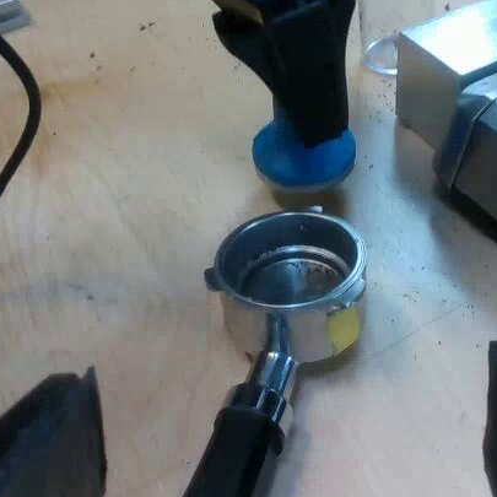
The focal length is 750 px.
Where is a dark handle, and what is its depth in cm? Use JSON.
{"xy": [244, 447], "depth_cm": 24.8}
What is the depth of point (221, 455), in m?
0.246
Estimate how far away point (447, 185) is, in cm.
37.1
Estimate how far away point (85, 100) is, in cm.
45.4
